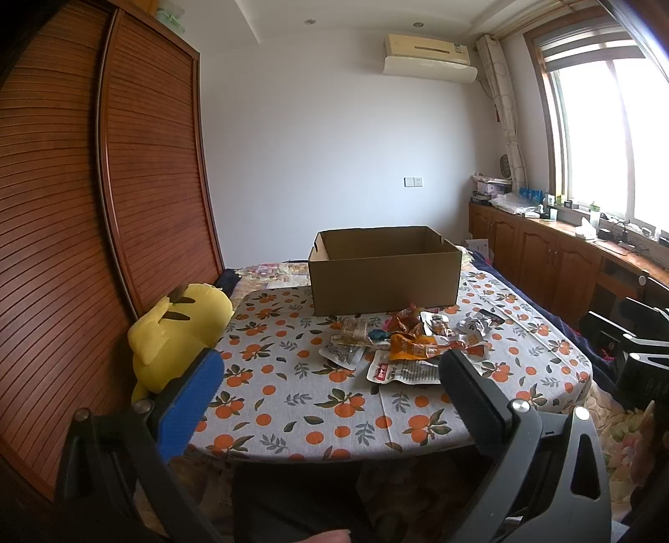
[request] how far away is the open cardboard box at (385, 272) from the camera in this shot
Report lengths in metres.
[reply] approx. 0.48 m
[request] The orange-print tablecloth at (284, 389) and the surface at (491, 127): which one is nearer to the camera?
[reply] the orange-print tablecloth at (284, 389)
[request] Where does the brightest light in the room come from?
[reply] It comes from the window on the right, which looks washed out.
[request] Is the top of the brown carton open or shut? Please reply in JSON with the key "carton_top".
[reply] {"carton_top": "open"}
[request] Distance from the open cardboard box at (385, 272) to the orange-print tablecloth at (284, 389)? Report lengths in metres.
[reply] approx. 0.28 m
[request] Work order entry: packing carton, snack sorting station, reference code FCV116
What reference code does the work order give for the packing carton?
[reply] FCV116
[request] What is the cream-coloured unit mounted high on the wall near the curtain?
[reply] It is an air conditioner.
[request] For this image, determine the depth of the yellow plush toy at (176, 334). Report lengths in metres.
[reply] approx. 0.59 m
